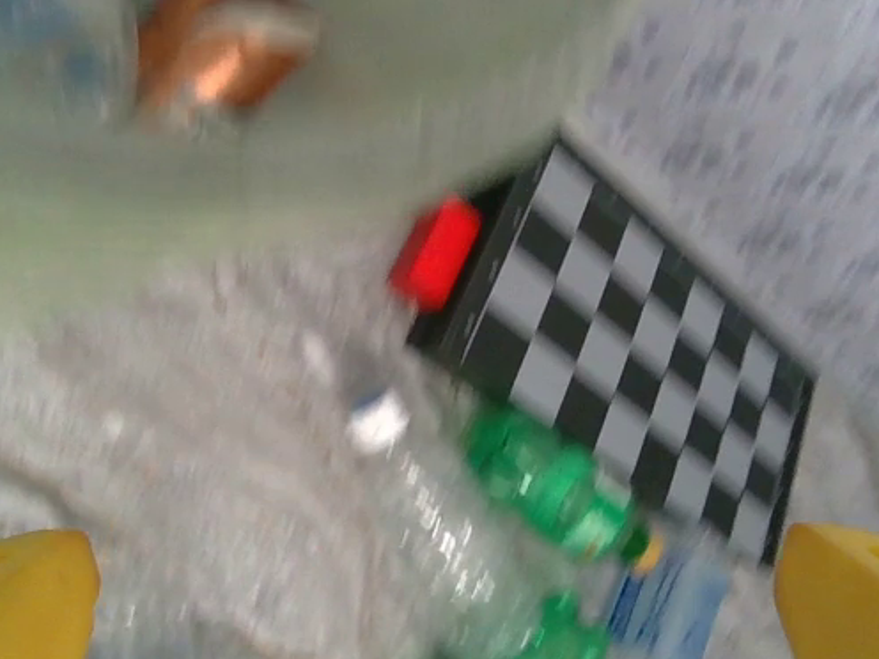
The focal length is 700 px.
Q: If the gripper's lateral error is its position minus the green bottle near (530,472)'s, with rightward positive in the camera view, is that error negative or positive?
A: negative
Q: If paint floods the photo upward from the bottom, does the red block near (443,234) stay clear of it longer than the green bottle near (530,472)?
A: yes
